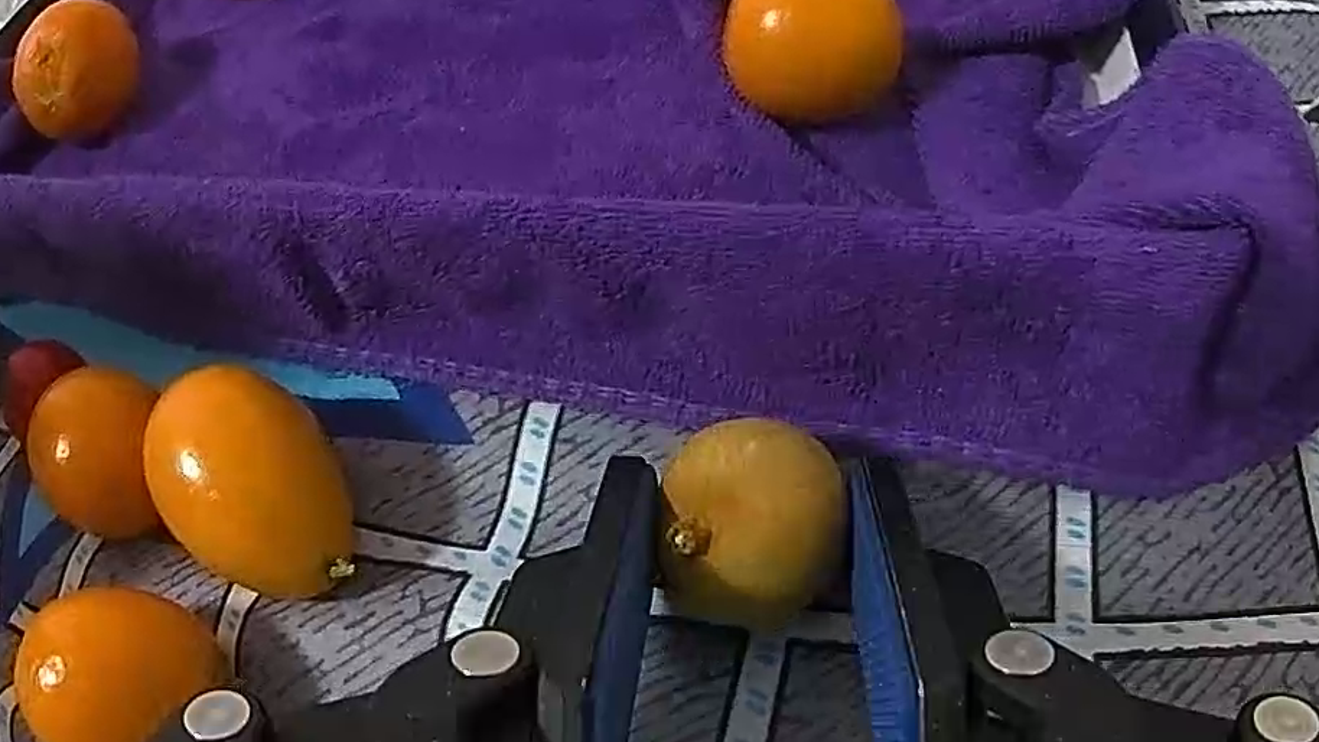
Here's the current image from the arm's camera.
<question>Look at the towel at (472, 153). Is the yellow-green fruit at (752, 537) farther from the camera than that, or closer?</question>
<answer>closer</answer>
<question>To be placed on the yellow-green fruit at (752, 537), does the towel at (472, 153) have to go down or up in the frame?</question>
<answer>down</answer>
<question>which direction does the yellow-green fruit at (752, 537) need to be dragged to reach the towel at (472, 153), right or left?</question>
<answer>left</answer>
<question>If the gripper fingers can only open to 1 centimetre, is the yellow-green fruit at (752, 537) too wide to fit between them? True or false?</question>
<answer>True.</answer>
